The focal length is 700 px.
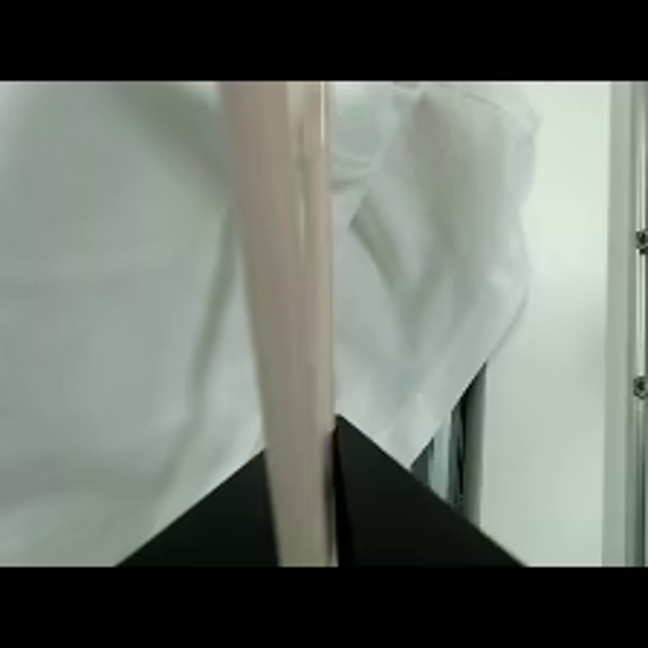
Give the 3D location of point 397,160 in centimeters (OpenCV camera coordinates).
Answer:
(4.2, -7.7, 30.7)

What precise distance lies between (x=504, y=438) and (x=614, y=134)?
154 millimetres

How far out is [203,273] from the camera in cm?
29.6

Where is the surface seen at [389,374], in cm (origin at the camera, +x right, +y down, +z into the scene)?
(3.6, 1.7, 29.1)

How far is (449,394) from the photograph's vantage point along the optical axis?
0.29m

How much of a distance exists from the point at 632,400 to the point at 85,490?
0.24 meters

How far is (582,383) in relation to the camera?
0.31 meters

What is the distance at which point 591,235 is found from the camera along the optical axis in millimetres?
319

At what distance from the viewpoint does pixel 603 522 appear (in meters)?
0.30

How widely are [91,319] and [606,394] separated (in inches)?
8.90

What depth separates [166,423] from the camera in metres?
0.28

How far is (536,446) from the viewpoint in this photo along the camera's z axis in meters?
0.30

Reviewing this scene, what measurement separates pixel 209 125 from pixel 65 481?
155 mm

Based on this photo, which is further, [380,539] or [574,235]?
[574,235]

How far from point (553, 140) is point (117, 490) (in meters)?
0.24

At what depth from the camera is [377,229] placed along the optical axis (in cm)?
30.3

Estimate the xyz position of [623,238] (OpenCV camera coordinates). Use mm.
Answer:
(149, -45, 323)

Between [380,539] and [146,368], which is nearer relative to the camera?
[380,539]

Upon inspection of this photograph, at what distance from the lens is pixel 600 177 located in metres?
0.32
